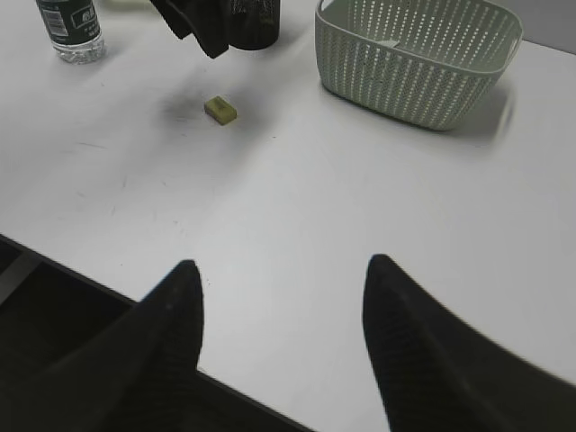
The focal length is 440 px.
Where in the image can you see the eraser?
(x=220, y=109)

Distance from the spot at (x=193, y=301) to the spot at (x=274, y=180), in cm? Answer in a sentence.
I get 33.3 centimeters.

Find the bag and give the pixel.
The camera can't see the bag from here.

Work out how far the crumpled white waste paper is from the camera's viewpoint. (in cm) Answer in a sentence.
I can't tell, because I don't see any crumpled white waste paper.

